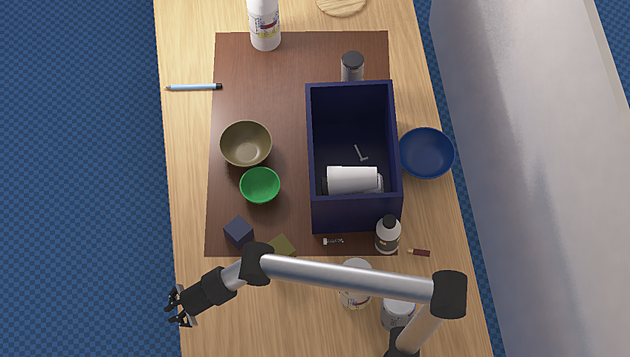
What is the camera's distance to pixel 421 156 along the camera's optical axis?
8.008 feet

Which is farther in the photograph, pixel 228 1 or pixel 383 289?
pixel 228 1

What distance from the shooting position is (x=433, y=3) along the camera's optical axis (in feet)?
11.371

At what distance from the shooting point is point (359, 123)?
2486 mm

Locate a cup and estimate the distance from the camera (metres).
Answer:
(351,179), 2.252 metres

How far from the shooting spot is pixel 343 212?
2260 mm

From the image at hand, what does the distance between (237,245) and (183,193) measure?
201 millimetres

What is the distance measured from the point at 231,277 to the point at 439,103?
5.329 feet

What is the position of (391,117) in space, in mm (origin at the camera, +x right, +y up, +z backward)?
(172, 135, -2298)

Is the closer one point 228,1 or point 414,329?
point 414,329

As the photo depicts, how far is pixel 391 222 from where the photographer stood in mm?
2231

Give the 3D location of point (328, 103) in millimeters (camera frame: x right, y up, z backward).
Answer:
(30, 176, -2401)

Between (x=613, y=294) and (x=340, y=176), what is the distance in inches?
24.61

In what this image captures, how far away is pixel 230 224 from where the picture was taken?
2.314m

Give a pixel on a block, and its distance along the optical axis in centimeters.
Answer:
(238,232), 230.5 centimeters

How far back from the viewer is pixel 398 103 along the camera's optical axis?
2.516m

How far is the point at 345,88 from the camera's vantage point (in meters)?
2.348

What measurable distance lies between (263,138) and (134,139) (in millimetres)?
1063
